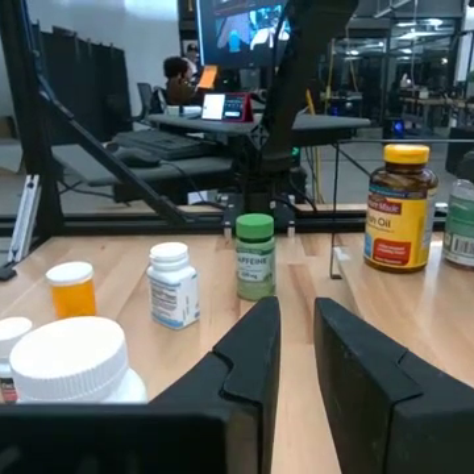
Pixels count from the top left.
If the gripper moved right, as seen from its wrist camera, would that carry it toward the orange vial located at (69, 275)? No.
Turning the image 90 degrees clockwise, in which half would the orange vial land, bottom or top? Top.
